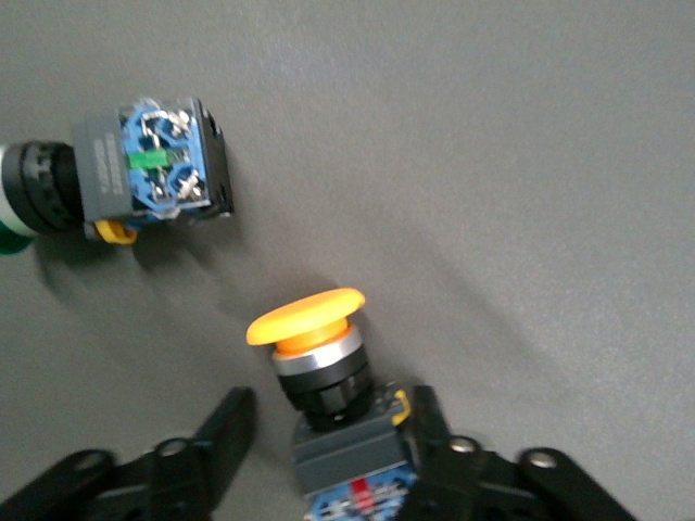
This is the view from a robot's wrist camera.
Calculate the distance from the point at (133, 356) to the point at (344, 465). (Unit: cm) About 8.7 centimeters apart.
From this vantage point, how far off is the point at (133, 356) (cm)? 15.5 centimeters.
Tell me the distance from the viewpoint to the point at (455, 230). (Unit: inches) Roughly 6.1 inches.
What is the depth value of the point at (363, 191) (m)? About 0.156 meters from the camera.
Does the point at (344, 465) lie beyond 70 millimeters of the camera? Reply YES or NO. YES
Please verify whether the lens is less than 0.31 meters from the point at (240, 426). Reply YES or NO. YES
